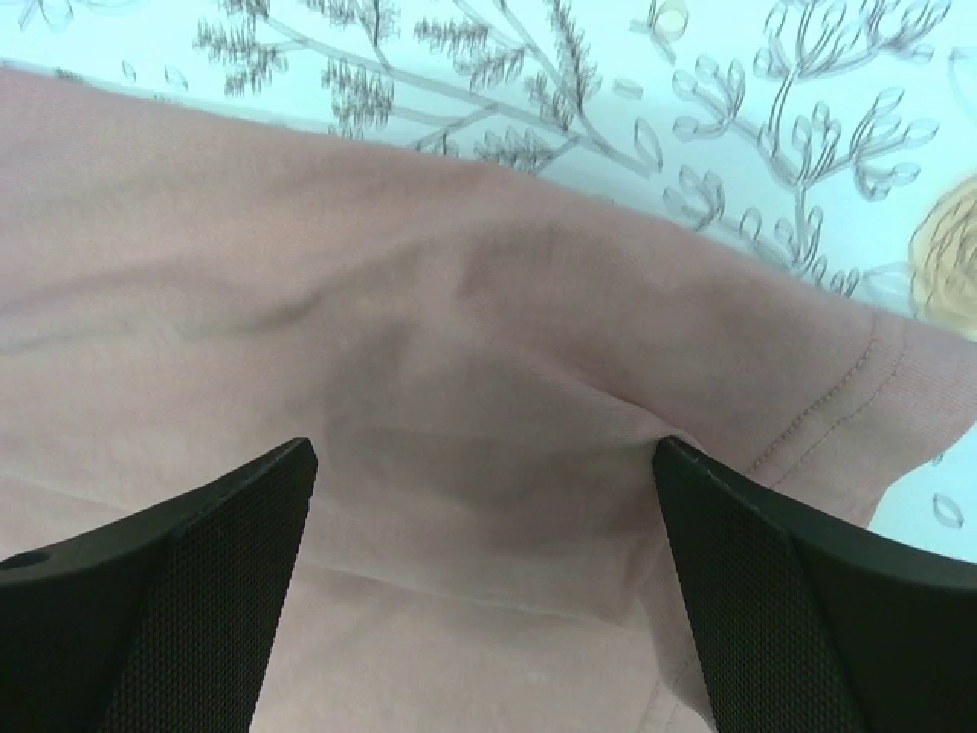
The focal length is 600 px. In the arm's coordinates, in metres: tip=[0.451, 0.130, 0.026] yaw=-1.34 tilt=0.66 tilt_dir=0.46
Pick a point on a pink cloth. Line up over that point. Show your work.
Pink cloth: pixel (483, 339)
Going straight down, the gripper lands at: (487, 442)
Offset right in the picture ~ -0.001 m
Offset up in the picture ~ 0.027 m
Picture right, in the arm's axes = (cos(yaw), sin(yaw)) = (cos(-1.34), sin(-1.34)) = (0.229, -0.973)
Picture up, in the arm's axes = (-sin(yaw), cos(yaw)) = (0.973, 0.229)
Move = offset right * picture right + offset up * picture up = -0.001 * (0.229, -0.973) + 0.027 * (0.973, 0.229) = (0.026, 0.007) m
Target = tip + move = (0.451, 0.130) + (0.026, 0.007) = (0.477, 0.137) m
Distance to move = sqrt(0.026**2 + 0.007**2) = 0.027 m
Already lined up (within 0.02 m)? 0.027 >= 0.02, so no
